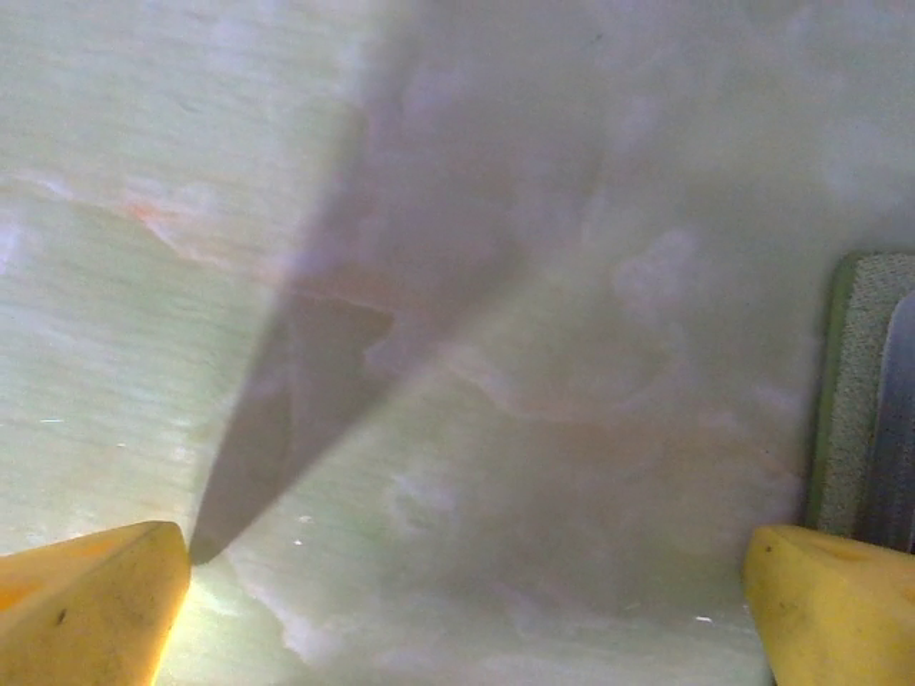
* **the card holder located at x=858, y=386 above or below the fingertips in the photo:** Above.
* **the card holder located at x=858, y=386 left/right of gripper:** Right.
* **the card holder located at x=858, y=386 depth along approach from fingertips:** 0.007 m.
